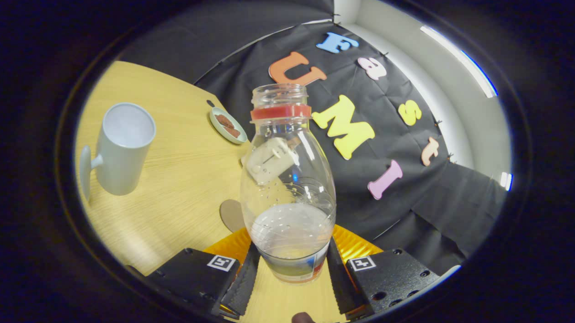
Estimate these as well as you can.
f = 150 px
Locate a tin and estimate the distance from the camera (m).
tin not found
I'd like the distance from the camera to the surface at <180, 242>. (Unit: m)
approx. 0.159 m
Distance from the surface at <189, 134> to the bottle seen at <288, 188>? (Unit: m)
approx. 0.449 m
Any small dish in view? (Y/N)
Y
